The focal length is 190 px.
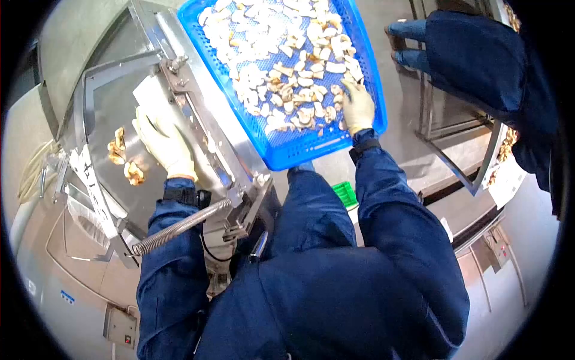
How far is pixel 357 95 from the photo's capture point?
0.420 metres

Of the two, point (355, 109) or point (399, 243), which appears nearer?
point (399, 243)

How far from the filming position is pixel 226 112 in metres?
0.384

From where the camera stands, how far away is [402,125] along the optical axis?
1114 mm

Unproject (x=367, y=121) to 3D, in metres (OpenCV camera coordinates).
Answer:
(0.221, -0.135, 0.433)

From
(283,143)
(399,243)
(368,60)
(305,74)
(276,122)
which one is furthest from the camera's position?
(283,143)

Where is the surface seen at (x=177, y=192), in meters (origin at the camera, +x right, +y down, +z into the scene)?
(-0.184, 0.033, 0.286)

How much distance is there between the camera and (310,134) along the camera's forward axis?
604mm

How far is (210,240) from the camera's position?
1492mm

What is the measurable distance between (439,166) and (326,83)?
1671 millimetres

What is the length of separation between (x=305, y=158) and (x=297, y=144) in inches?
3.23

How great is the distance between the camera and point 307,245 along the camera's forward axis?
0.339 meters

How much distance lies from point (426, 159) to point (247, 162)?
1507mm

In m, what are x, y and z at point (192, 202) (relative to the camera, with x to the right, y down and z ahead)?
(-0.170, 0.055, 0.317)

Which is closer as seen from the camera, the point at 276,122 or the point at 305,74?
the point at 305,74

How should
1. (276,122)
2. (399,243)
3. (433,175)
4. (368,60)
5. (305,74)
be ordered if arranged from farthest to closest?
(433,175) > (276,122) > (305,74) > (368,60) > (399,243)

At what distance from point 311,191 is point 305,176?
0.082 metres

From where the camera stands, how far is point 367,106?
430 millimetres

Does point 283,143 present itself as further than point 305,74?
Yes

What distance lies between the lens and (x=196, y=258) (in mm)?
253

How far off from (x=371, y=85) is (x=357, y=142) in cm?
20.8

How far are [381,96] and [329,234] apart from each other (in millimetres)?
396

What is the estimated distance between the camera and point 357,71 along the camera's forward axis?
0.460 metres
